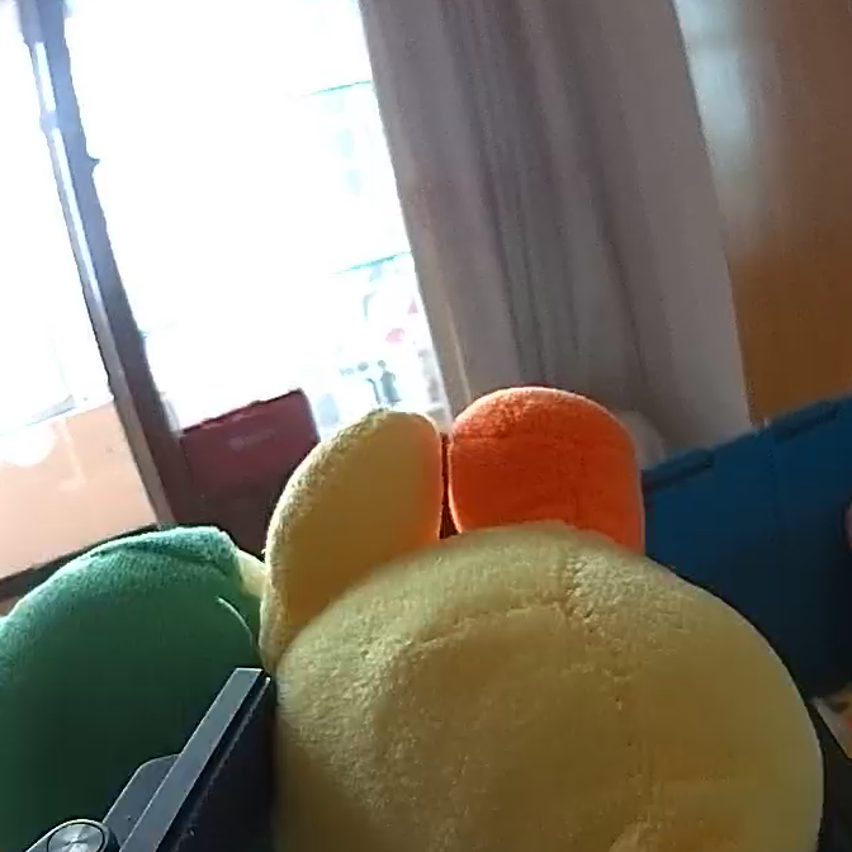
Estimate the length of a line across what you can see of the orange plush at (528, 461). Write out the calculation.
Real span ~ 3.2 cm
Endpoints: (448, 452), (638, 475)
Apparent span = sqrt((638 - 448)**2 + (475 - 452)**2) = 191 px
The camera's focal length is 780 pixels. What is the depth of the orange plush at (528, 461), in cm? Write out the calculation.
Distance = focal length * real span / apparent span = 780 * 3.2 / 191 = 13.1 cm
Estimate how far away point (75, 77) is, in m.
1.195
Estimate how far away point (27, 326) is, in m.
2.850
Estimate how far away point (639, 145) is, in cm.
134.4
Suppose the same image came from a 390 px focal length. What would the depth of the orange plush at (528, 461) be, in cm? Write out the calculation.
Distance = focal length * real span / apparent span = 390 * 3.2 / 191 = 6.5 cm
